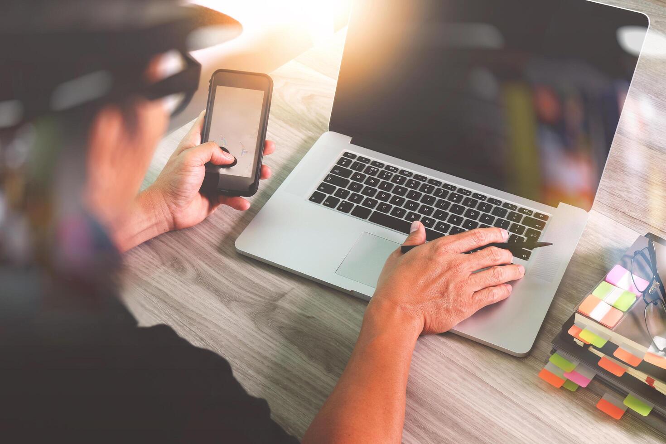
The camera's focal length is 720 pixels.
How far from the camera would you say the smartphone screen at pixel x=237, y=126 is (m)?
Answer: 0.787 meters
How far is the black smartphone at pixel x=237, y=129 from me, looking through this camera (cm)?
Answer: 78.7 centimeters
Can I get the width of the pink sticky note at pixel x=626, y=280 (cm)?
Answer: 1.7 centimeters
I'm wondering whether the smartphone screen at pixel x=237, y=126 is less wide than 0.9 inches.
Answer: no
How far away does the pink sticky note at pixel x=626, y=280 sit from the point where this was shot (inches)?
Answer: 25.6 inches
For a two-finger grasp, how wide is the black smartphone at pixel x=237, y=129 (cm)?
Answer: 6.7 centimeters
